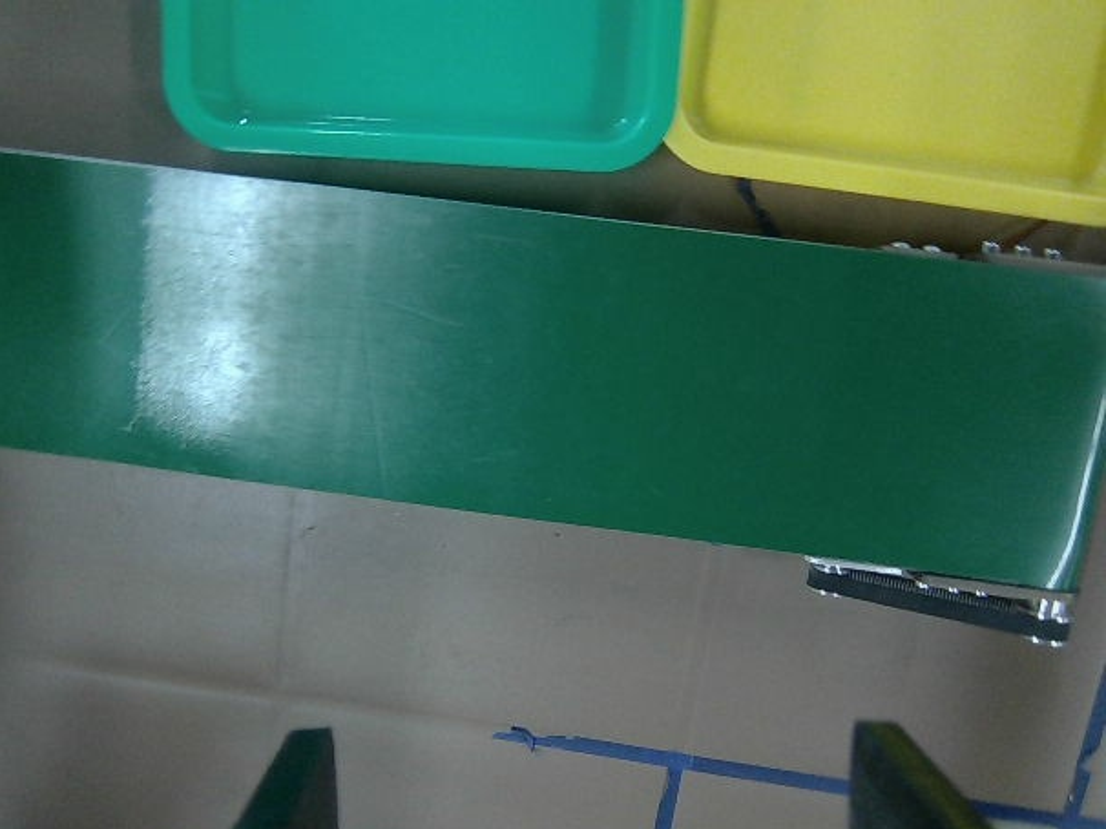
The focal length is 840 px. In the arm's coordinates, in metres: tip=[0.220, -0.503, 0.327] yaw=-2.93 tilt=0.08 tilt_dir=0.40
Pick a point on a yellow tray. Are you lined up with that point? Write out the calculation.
Yellow tray: at (962, 101)
Spot straight below the gripper: (595, 498)
Error right in the picture ~ 0.193 m
Error up in the picture ~ 0.200 m
Picture right, in the arm's axes = (cos(yaw), sin(yaw)) = (cos(-2.93), sin(-2.93)) = (-0.978, -0.210)
Picture up, in the arm's axes = (-sin(yaw), cos(yaw)) = (0.210, -0.978)
Move = error right * picture right + error up * picture up = 0.193 * (-0.978, -0.210) + 0.200 * (0.210, -0.978) = (-0.147, -0.236) m
Goal = tip + move = (0.220, -0.503) + (-0.147, -0.236) = (0.073, -0.739) m
Distance to move = sqrt((-0.147)**2 + (-0.236)**2) = 0.278 m
Lined up (within 0.02 m)? 0.278 >= 0.02, so no
